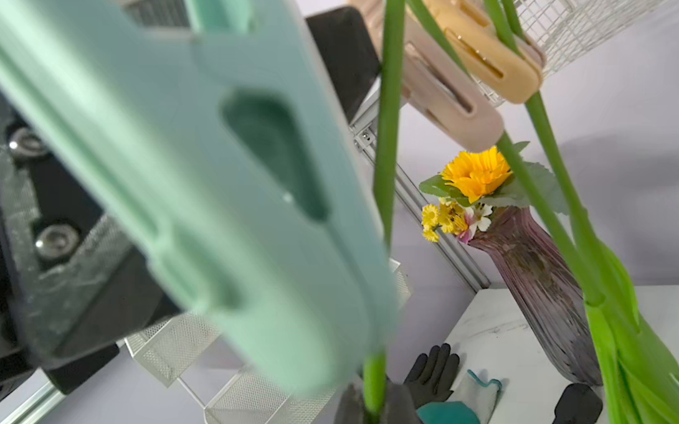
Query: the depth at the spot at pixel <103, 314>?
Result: Around 3.6 in.
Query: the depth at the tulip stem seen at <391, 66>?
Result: Around 3.1 in.
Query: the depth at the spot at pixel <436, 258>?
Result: Around 33.0 in.
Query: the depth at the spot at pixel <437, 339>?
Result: Around 31.5 in.
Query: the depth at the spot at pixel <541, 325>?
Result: Around 18.4 in.
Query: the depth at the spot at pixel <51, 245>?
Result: Around 3.7 in.
